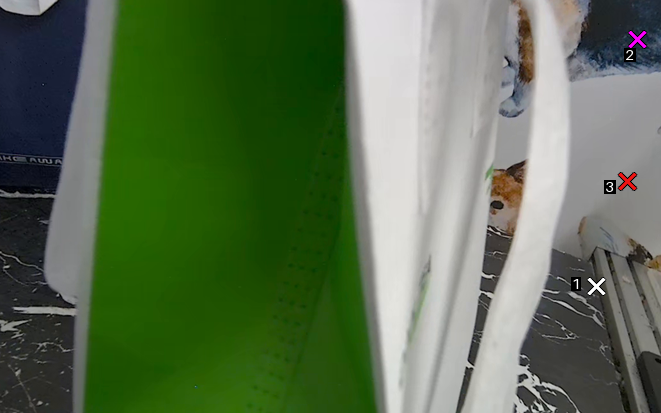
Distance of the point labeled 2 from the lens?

443 millimetres

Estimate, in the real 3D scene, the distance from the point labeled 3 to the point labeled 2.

157 millimetres

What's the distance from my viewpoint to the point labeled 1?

458 millimetres

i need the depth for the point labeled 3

497 millimetres

